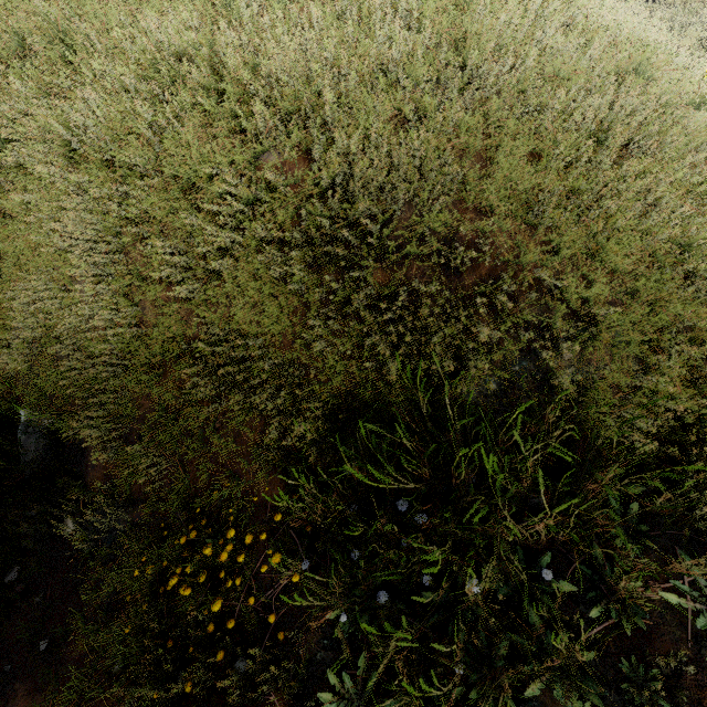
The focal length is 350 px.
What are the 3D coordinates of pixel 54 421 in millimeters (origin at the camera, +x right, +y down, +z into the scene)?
(-2457, 559, 2906)

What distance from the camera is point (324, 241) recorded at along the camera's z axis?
1931mm

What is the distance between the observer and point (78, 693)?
70.2 inches

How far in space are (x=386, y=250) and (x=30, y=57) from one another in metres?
2.86

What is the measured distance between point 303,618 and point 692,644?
1516 millimetres

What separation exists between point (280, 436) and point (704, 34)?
827 cm

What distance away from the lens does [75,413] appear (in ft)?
9.19

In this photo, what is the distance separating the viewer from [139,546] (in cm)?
214

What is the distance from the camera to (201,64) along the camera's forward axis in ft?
6.76

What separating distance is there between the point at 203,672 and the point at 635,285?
2843 mm

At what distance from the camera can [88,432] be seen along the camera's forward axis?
242 cm

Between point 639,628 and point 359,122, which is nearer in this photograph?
point 639,628

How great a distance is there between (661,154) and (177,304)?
2.93 metres

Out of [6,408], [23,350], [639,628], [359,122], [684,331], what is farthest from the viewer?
[6,408]

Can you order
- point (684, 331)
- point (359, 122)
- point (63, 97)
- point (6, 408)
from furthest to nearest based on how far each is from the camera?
1. point (6, 408)
2. point (63, 97)
3. point (359, 122)
4. point (684, 331)

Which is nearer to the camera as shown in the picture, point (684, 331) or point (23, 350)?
point (684, 331)

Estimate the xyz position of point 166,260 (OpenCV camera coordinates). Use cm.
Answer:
(-122, -61, 230)

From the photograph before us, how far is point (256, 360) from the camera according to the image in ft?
7.02

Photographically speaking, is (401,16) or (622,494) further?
(401,16)

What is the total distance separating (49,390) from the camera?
279 centimetres

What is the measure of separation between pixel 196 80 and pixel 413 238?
153cm

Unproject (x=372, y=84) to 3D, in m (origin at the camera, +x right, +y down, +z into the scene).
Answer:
(0.10, -1.46, 1.92)

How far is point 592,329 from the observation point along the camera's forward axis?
1661mm
